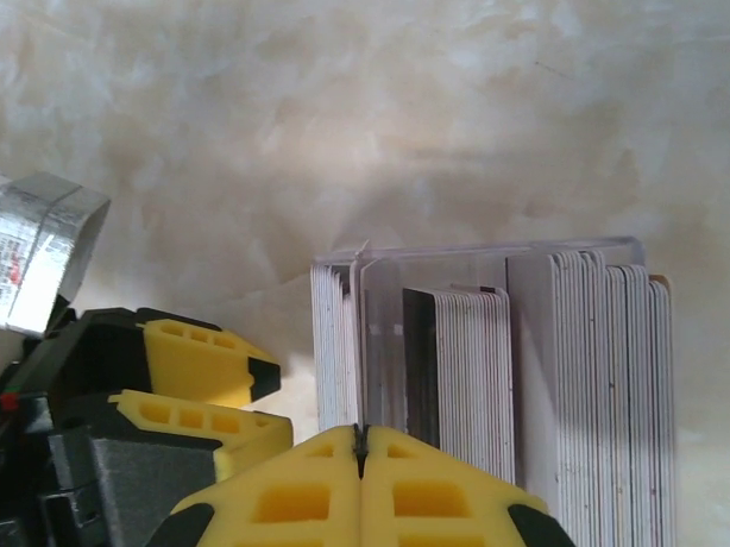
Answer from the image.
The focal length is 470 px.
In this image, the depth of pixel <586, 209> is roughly 0.17 metres.
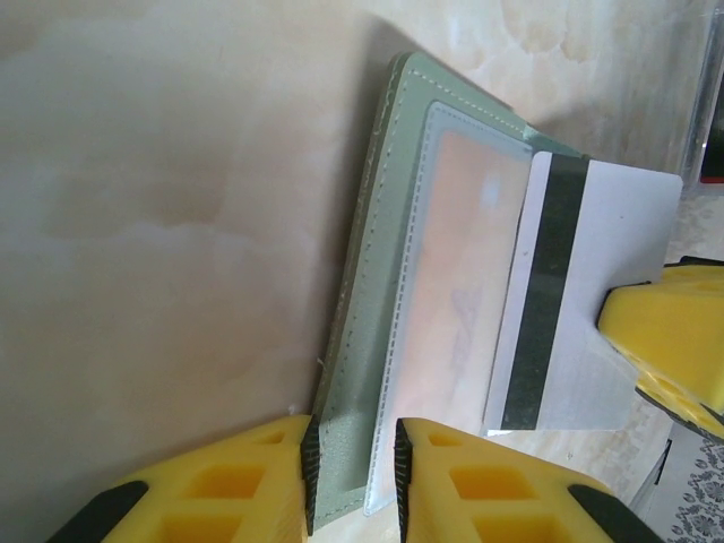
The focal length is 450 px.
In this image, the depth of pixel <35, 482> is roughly 0.06 metres.
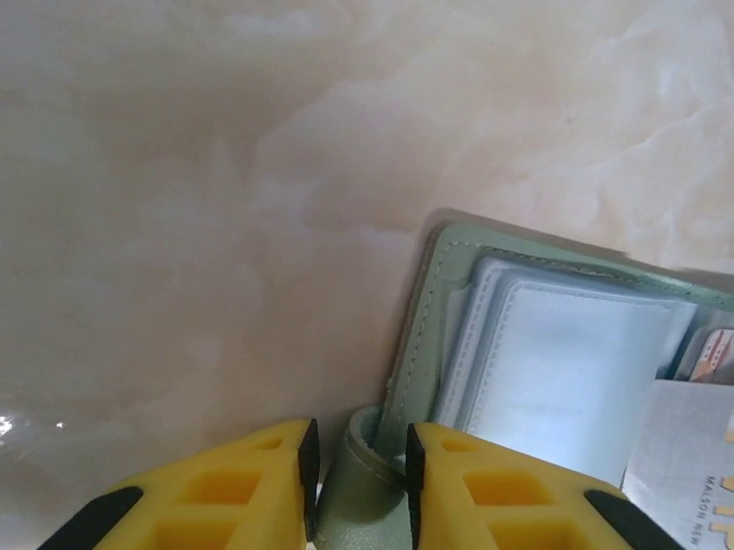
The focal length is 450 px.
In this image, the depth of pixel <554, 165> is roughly 0.10 metres.
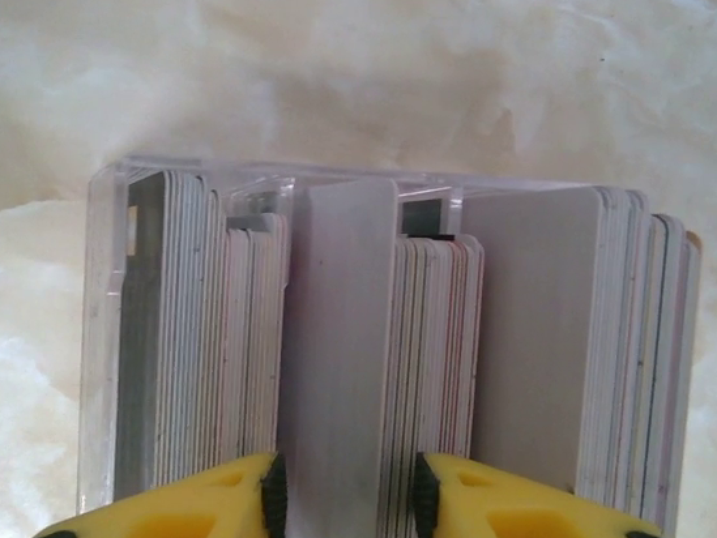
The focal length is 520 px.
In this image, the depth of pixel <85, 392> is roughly 0.14 metres.
